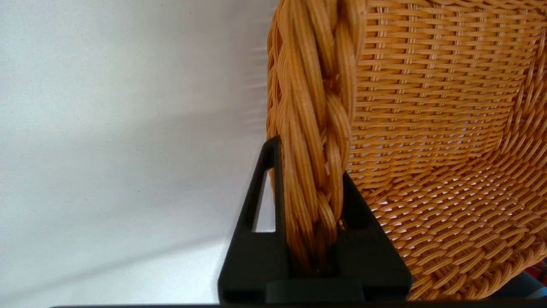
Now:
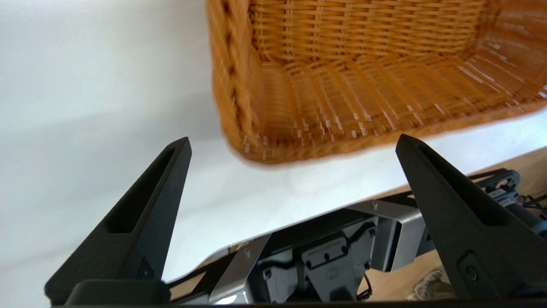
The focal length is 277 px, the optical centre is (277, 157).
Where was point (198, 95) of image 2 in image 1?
[217, 199]
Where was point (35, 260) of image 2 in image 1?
out of view
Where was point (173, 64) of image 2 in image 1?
[193, 174]
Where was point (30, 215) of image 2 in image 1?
out of view
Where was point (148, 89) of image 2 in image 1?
[165, 198]
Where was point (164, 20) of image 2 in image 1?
[188, 135]
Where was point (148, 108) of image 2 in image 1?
[163, 215]
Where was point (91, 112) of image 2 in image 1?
[100, 225]
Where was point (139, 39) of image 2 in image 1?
[158, 155]
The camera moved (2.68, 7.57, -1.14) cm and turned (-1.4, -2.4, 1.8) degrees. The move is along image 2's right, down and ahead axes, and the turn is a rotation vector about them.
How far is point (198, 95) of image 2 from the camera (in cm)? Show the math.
Same point in image 1: (217, 199)
Lens distortion: small
Corrected for the turn = (217, 199) rotated by (1.4, 2.4, -1.8) degrees = (230, 193)
Parallax in y = 193 - 95 = 98 px
Pixels from centre = 193 - 157 = 36 px
Depth = (focal length * move down - pixels from centre * move ahead) / parallax = (277 * 7.57 - 36 * (-1.14)) / 98 = (2096.89 - (-41.04)) / 98 = 2137.93 / 98 = 21.8 cm
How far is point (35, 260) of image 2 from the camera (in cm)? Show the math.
Same point in image 1: out of view, so can't triangulate
Depth: about 23.9 cm
